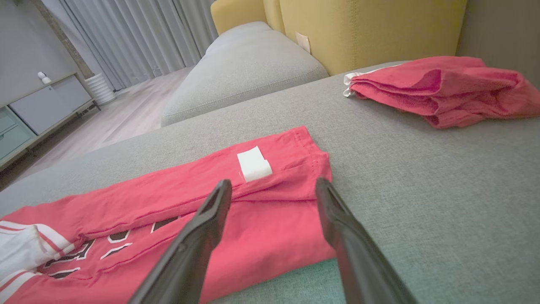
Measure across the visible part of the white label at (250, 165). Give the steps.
Actual size: about 2.5 cm
Opposite edges: (241, 169), (265, 159)
Size in pixels = sqrt((265 - 241)^2 + (169 - 159)^2) = 26 px
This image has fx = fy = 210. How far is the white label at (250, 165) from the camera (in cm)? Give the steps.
Distance = focal length * actual size / size in pixels = 210 * 2.5 / 26 = 20.2 cm
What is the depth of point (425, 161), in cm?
18.9
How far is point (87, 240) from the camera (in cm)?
20.8
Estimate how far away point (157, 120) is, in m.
1.700
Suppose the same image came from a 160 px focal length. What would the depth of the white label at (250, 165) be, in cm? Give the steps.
Distance = focal length * actual size / size in pixels = 160 * 2.5 / 26 = 15.4 cm
